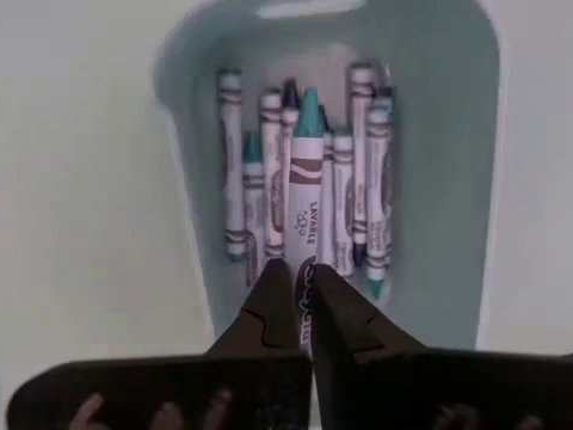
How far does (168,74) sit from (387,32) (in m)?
0.090

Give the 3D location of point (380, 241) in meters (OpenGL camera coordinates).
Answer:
(0.041, -0.012, -0.171)

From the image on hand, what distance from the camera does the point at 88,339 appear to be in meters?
0.196

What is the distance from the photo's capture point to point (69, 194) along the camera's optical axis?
0.560ft

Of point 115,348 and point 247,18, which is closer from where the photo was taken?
point 247,18

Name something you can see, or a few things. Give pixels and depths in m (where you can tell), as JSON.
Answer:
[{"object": "teal crayon", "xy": [305, 196]}, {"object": "teal bin", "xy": [451, 179], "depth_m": 0.168}]

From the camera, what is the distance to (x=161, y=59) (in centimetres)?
15.7

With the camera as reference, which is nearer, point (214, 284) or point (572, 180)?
point (214, 284)

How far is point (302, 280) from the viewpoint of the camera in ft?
0.314

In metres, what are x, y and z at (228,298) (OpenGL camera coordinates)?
(-0.028, -0.039, -0.182)

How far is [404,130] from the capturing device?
0.167m

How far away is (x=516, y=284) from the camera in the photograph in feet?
0.730

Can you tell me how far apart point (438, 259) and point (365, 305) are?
115 mm

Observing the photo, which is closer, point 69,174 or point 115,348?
point 69,174

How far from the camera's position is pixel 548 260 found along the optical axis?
220mm

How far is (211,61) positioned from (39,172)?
0.091 m

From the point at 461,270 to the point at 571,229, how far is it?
0.083 meters

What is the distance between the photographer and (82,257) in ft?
0.594
